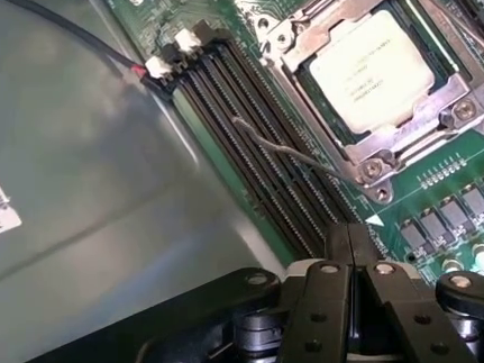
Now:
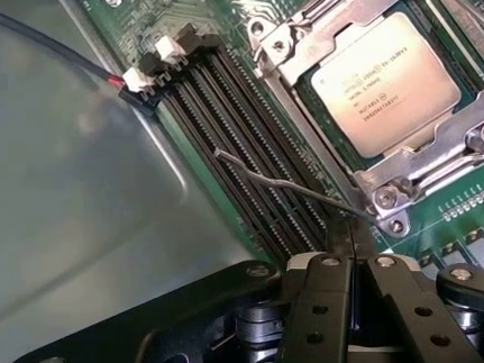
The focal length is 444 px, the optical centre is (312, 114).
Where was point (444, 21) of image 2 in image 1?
[421, 19]
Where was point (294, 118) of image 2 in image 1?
[294, 101]
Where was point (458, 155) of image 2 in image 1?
[433, 131]
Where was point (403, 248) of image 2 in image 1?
[388, 213]
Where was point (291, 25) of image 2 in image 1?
[292, 21]
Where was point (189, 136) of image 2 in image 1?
[201, 118]
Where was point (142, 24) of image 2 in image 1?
[161, 20]
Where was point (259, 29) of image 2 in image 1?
[265, 24]
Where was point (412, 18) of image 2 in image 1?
[395, 15]
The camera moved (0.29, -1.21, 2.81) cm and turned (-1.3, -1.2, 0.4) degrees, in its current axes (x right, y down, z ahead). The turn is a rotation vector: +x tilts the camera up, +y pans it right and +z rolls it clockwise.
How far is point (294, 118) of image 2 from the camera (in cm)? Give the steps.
In image 1: (294, 101)
Lens distortion: small
Corrected for the turn = (294, 101) rotated by (1.3, 1.2, -0.4) degrees = (303, 91)
Parallax in y = 91 - 118 = -27 px
Pixels from centre = 91 - 114 = -23 px
Depth = (focal length · move down - pixels from centre · move ahead) / parallax = (444 · (-1.21) - (-23) · 2.81) / (-27) = (-537.24 - (-64.63)) / (-27) = -472.61 / (-27) = 17.5 cm
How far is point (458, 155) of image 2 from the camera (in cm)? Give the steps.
In image 1: (433, 131)
Lens distortion: small
Corrected for the turn = (433, 131) rotated by (1.3, 1.2, -0.4) degrees = (443, 120)
Parallax in y = 120 - 155 = -35 px
Pixels from centre = 120 - 114 = 6 px
Depth = (focal length · move down - pixels from centre · move ahead) / parallax = (444 · (-1.21) - 6 · 2.81) / (-35) = (-537.24 - 16.86) / (-35) = -554.1 / (-35) = 15.8 cm
